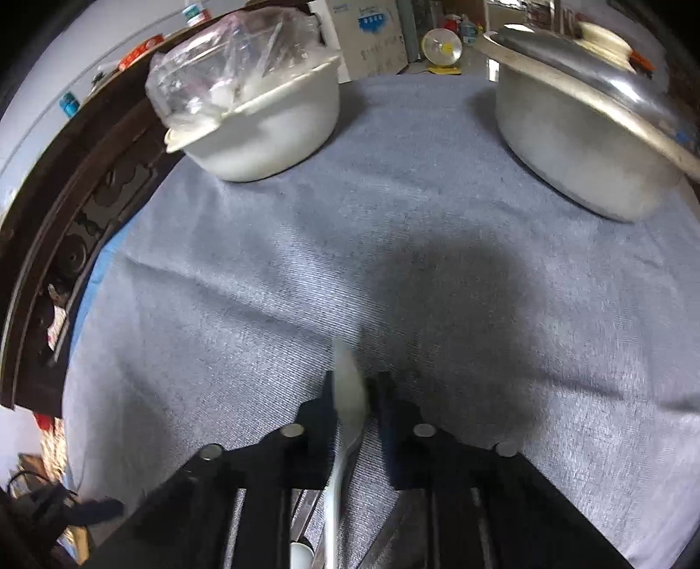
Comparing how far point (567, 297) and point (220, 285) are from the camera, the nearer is point (567, 297).
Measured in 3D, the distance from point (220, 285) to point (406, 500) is seven inches.
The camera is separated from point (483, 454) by three inches.
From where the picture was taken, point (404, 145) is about eight inches away.
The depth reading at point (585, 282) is five inches.
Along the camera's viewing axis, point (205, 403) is six inches out.
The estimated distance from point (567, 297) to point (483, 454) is four inches.
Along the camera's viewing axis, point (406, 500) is four inches out.
